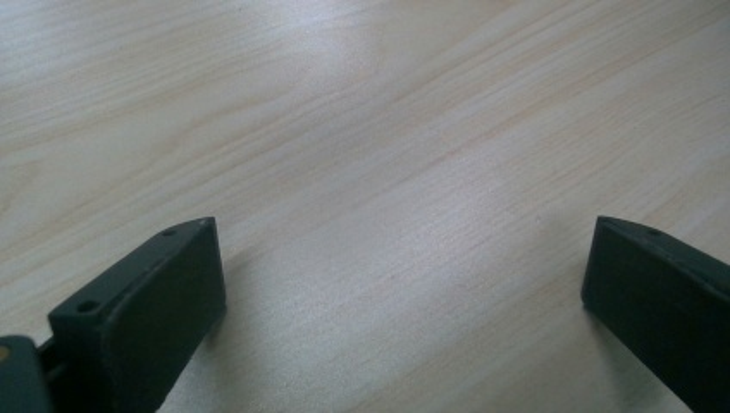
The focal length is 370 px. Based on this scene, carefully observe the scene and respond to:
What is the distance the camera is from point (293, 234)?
4.31 inches

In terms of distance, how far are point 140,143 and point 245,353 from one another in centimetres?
7.7

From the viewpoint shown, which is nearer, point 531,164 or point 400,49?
point 531,164

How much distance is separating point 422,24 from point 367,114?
1.97 inches

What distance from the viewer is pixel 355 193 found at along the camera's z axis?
115 mm

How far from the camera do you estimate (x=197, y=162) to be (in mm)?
119

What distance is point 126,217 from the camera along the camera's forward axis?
11.1cm

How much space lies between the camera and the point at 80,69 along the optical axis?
0.441 feet

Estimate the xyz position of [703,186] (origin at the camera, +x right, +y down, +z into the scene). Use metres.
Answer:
(0.109, -0.006, 0.119)

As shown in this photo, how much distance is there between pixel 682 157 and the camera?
4.86 inches

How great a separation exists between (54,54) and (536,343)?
0.189 m

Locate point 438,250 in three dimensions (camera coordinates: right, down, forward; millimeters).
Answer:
(22, 13, 108)

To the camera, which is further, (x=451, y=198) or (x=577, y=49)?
(x=577, y=49)

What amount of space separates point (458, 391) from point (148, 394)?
69 mm

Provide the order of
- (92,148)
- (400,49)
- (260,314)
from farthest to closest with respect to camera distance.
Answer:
(400,49) → (92,148) → (260,314)

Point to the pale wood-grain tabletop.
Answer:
(362, 129)

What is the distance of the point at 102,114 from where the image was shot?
0.126 m

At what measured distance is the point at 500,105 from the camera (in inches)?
5.16
